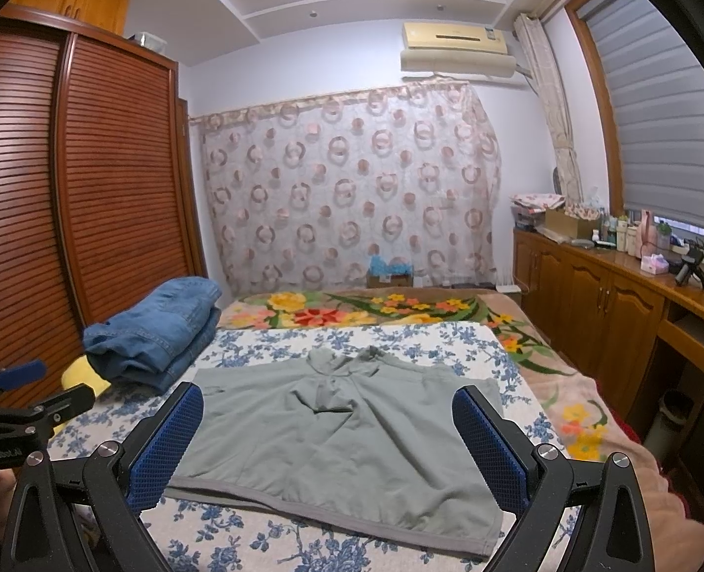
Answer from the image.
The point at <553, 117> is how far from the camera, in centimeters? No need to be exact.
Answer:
153 centimeters
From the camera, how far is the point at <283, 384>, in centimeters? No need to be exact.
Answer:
42 centimeters
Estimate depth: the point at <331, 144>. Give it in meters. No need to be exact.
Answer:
2.06 meters
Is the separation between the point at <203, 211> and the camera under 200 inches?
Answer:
yes
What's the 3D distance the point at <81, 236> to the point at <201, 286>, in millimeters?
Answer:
612 millimeters
